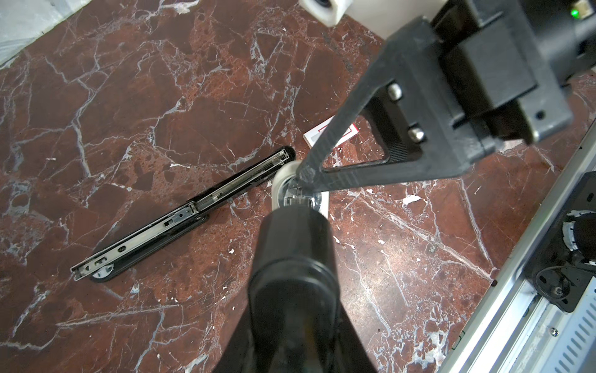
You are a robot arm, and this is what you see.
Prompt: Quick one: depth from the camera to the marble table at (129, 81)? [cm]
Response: Approximately 30.8 cm.

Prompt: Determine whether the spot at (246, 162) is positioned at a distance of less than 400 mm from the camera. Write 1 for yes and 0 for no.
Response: 1

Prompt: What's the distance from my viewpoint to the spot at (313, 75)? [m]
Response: Approximately 0.329 m.

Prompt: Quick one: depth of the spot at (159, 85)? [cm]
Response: Approximately 31.0 cm.

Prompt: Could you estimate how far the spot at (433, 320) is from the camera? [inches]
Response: Approximately 10.9 in.

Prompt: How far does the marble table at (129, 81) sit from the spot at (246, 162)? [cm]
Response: Approximately 20.8 cm.

